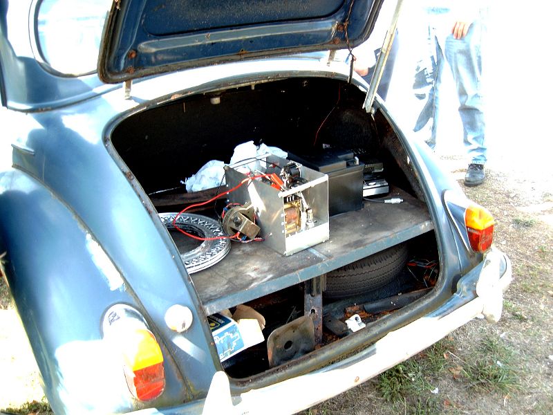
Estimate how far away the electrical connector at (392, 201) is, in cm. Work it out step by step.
Endpoints: (383, 201), (403, 200)
Actual size ≈ 10.2 cm
Size in pixels = √((403 - 383)² + (201 - 200)²) = 20 px
Focal length ≈ 560 px
Distance from the camera = focal length × actual size / size in pixels = 560 × 10.2 / 20 = 285.6 cm
